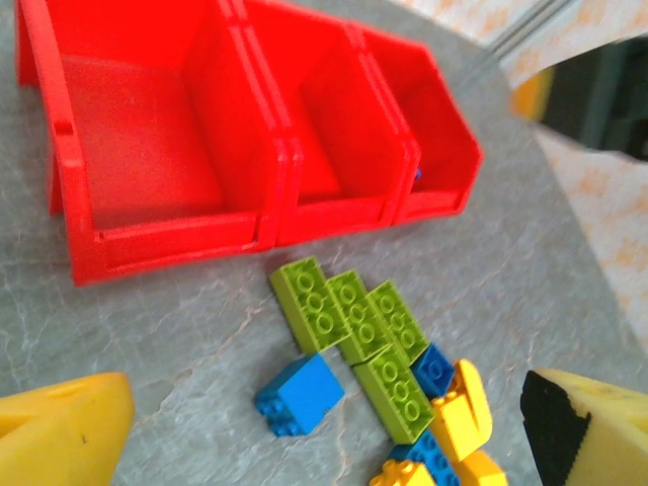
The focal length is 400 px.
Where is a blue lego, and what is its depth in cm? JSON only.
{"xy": [296, 400], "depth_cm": 23.3}
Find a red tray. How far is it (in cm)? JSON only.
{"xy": [221, 127], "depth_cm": 28.2}
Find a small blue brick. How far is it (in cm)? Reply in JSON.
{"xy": [432, 370], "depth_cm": 32.5}
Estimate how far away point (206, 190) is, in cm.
28.9
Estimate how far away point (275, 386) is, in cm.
23.9
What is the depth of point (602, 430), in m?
0.07
